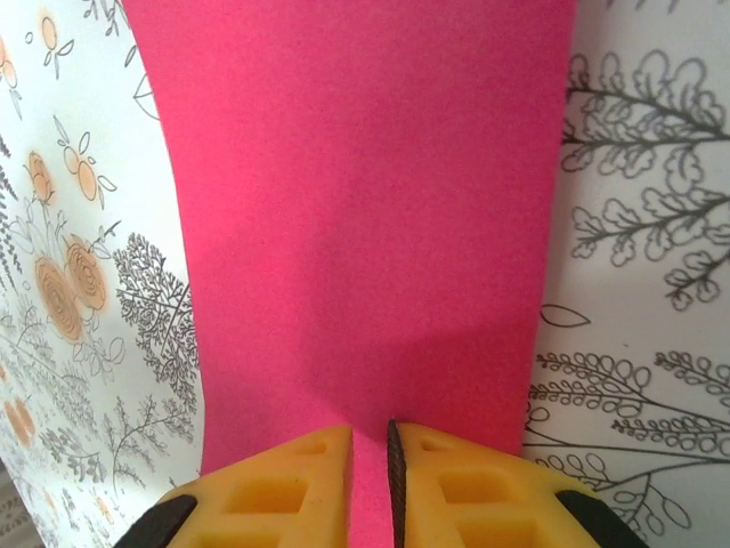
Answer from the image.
### distance from camera to the strip located at (365,194)?
[A] 0.08 metres
[B] 0.02 metres
[C] 0.04 metres
[D] 0.17 metres
[A] 0.08 metres

### Tell me the distance from the viewpoint to the spot at pixel (94,121).
[A] 0.13 metres
[B] 0.06 metres
[A] 0.13 metres

### Work out how far the spot at pixel (76,531) is from the camera's viewpoint.
[A] 0.32 metres
[B] 0.17 metres
[A] 0.32 metres

### Estimate depth: the spot at pixel (35,426).
[A] 0.30 metres
[B] 0.14 metres
[A] 0.30 metres

